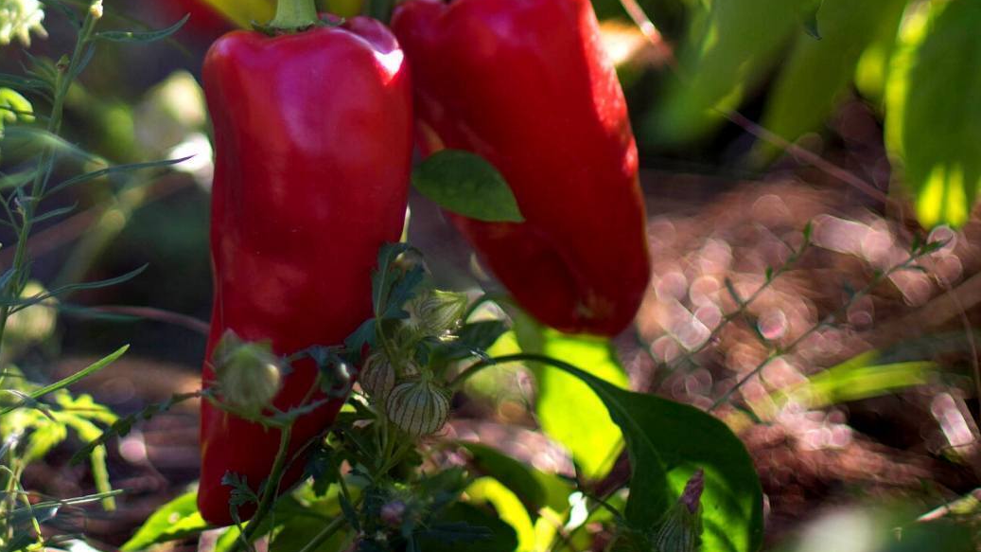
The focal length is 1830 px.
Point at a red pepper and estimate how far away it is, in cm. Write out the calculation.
Location: (299, 218)
Endpoints: (241, 518), (329, 27)
Apparent span = √((329 - 241)² + (518 - 27)²) = 499 px
Actual span ≈ 13.6 cm
Depth = focal length · actual span / apparent span = 1830 · 13.6 / 499 = 49.9 cm
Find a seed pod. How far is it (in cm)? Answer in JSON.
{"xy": [681, 523], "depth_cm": 44.5}
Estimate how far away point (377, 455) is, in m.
0.470
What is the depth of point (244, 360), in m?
0.432
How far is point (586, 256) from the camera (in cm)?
57.0
